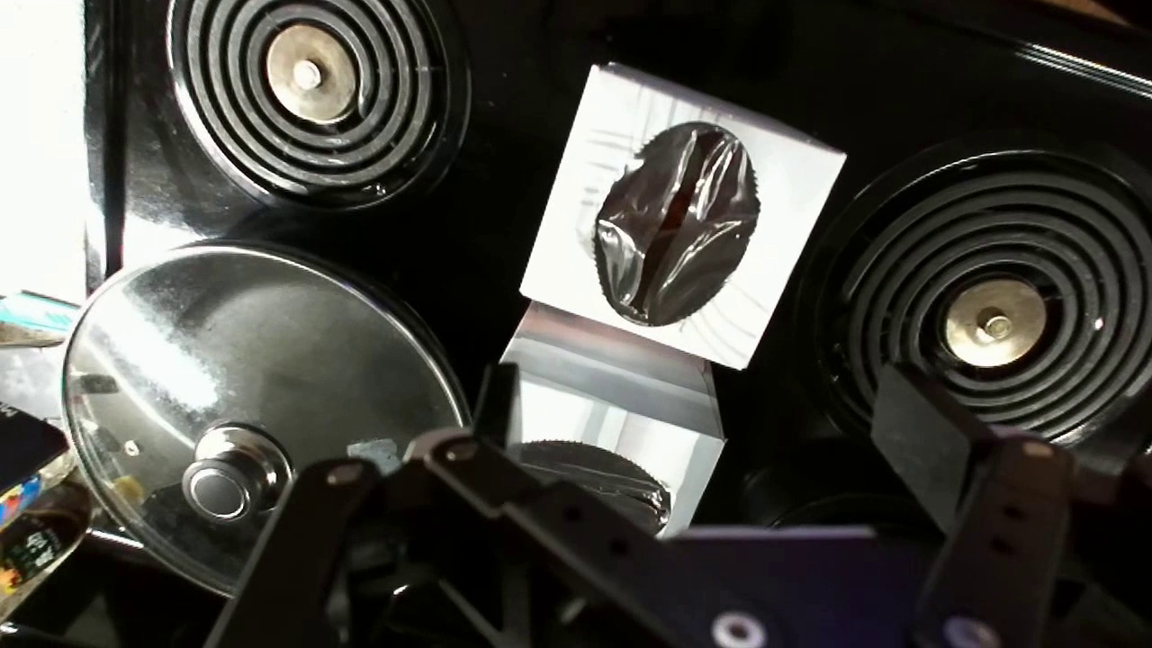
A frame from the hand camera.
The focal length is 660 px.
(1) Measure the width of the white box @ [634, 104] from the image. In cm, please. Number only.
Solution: 11.0
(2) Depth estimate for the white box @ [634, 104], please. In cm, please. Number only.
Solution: 26.8
